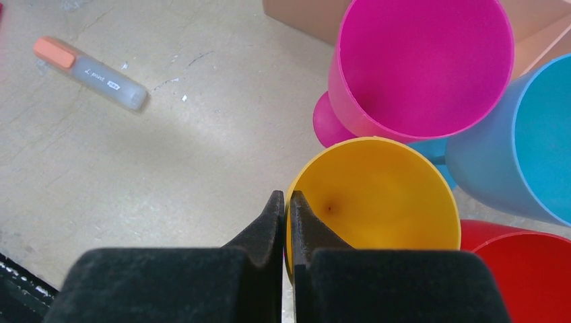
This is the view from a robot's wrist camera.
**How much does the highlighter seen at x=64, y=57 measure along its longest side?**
about 11.7 cm

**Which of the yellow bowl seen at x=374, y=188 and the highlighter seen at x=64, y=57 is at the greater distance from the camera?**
the highlighter

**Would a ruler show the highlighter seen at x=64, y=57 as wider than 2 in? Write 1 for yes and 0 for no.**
0

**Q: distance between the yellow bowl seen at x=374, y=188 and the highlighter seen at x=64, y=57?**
about 31.7 cm

